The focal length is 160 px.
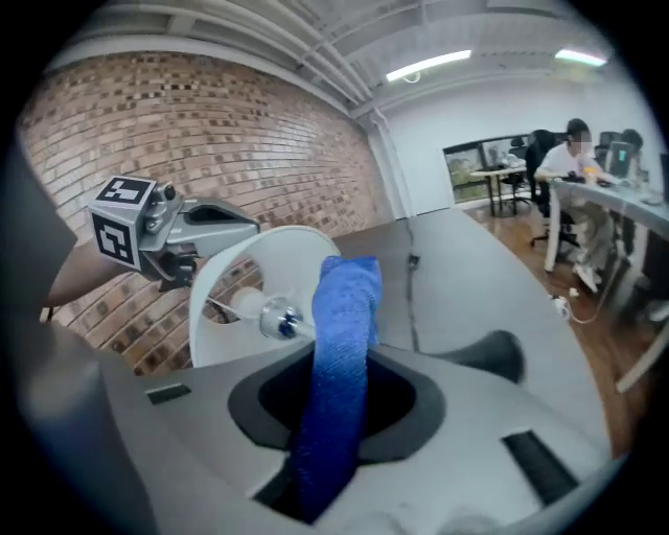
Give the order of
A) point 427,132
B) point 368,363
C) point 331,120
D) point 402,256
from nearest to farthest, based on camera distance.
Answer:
point 368,363 < point 402,256 < point 331,120 < point 427,132

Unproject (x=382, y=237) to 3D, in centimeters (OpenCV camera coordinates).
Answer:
(21.0, -12.3, 67.9)

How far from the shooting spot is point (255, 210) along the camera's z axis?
2.452 feet

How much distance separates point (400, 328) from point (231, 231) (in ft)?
0.908

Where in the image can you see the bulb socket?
[277, 318]

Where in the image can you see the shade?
[267,266]

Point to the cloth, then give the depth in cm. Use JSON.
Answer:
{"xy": [343, 334], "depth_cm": 8.5}

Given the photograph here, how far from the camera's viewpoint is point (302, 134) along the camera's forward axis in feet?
3.664

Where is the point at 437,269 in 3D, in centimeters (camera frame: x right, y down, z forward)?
(23.9, 0.9, 32.9)

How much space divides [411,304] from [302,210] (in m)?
0.963

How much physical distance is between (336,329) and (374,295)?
36 mm

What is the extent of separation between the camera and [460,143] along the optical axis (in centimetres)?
212.4

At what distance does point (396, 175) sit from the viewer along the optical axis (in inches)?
112.99

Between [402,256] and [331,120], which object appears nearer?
[402,256]

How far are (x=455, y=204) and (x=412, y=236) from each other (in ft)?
11.094

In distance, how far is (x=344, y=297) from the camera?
100 millimetres

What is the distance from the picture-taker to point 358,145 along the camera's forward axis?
7.295 ft

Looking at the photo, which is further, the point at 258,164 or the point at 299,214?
the point at 299,214

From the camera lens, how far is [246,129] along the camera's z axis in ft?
2.260

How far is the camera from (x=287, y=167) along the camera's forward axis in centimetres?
95.6
